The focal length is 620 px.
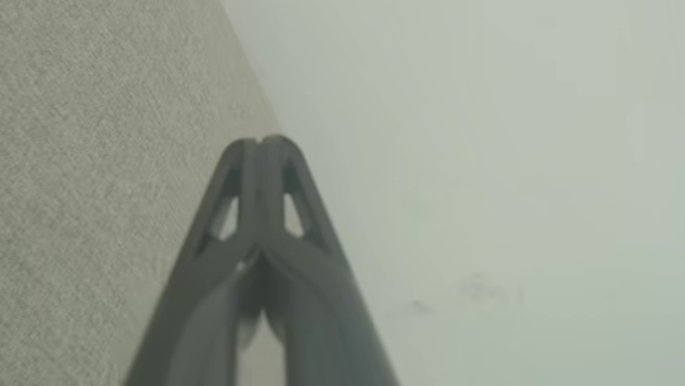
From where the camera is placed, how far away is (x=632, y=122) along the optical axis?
0.726m

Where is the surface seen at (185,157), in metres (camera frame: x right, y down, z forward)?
(-0.078, -0.017, 0.300)

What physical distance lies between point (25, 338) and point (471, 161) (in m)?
0.651

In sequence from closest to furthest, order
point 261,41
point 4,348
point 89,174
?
point 4,348 → point 89,174 → point 261,41

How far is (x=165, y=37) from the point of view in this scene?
0.301 metres

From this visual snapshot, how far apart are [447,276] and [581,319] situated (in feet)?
0.712

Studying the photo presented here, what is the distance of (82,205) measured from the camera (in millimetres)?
223

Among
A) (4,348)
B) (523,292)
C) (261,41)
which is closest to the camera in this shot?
(4,348)

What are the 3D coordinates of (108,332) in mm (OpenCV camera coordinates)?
(-86, 51, 228)

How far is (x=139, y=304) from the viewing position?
0.247m

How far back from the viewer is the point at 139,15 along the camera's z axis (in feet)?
0.918

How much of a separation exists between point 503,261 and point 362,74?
362 millimetres

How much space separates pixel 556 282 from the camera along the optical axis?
0.921m

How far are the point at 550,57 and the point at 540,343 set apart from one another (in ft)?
1.708

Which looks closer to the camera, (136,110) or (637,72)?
(136,110)

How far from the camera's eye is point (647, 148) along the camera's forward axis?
0.750m

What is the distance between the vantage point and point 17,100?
198mm

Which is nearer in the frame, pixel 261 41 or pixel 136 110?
pixel 136 110

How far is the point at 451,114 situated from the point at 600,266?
33.3 centimetres

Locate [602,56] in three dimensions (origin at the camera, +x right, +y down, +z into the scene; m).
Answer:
(0.278, -0.147, 0.670)

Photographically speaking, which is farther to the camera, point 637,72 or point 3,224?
point 637,72

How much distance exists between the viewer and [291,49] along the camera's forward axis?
2.258ft

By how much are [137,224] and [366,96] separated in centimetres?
50.4
